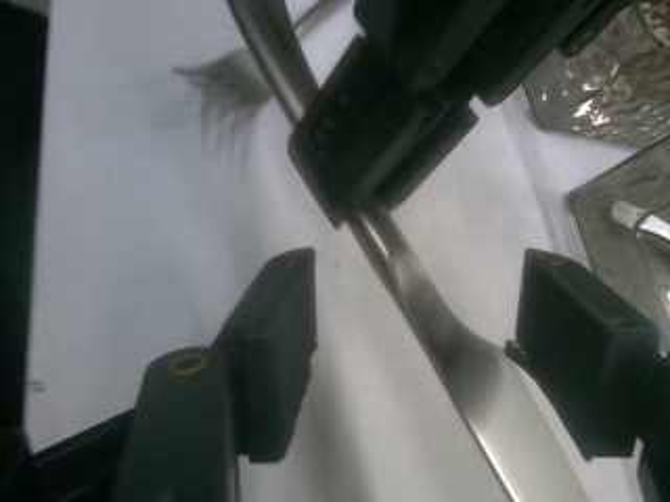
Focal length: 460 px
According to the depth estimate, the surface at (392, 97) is 8.7 cm from the camera.
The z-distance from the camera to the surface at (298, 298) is 8.1 cm.
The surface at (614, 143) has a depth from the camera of 29.9 cm.
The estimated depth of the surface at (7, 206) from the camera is 13.9 cm.
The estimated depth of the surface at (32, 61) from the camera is 15.6 cm.
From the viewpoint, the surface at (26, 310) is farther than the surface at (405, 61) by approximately 5.0 cm.
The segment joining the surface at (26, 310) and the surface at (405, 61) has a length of 11.7 cm.
